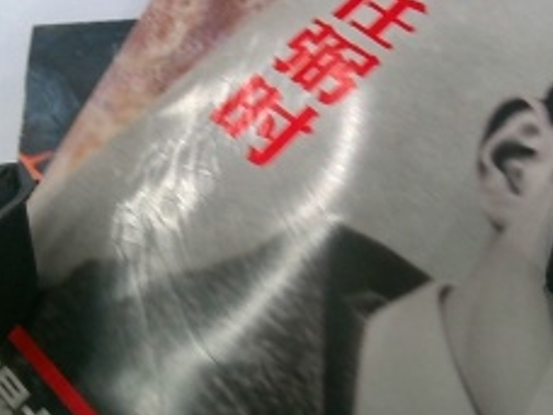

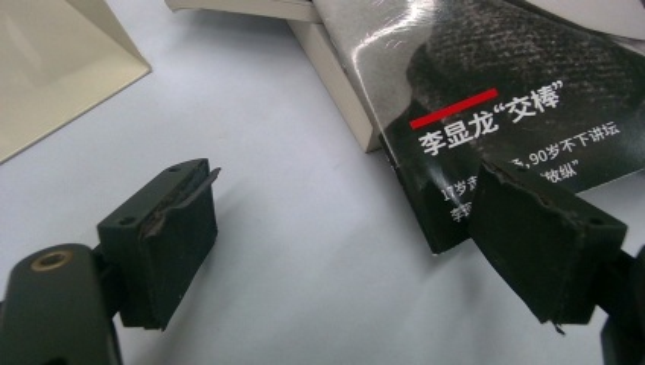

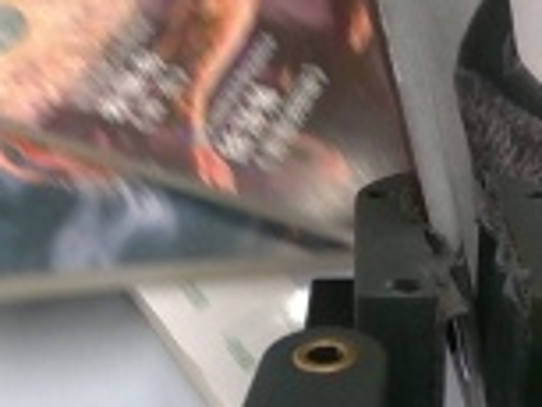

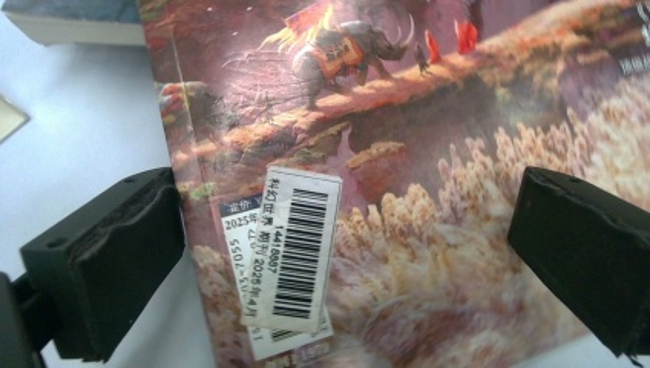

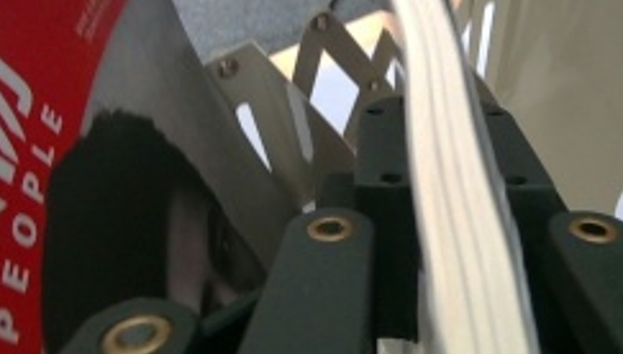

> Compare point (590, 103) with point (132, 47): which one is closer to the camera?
point (132, 47)
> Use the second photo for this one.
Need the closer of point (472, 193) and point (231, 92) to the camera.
point (472, 193)
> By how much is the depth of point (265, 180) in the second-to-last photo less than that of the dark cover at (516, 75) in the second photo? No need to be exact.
0.02 m
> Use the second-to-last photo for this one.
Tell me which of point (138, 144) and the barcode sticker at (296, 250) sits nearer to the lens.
the barcode sticker at (296, 250)
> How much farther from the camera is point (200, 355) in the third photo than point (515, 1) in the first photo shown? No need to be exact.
0.05 m
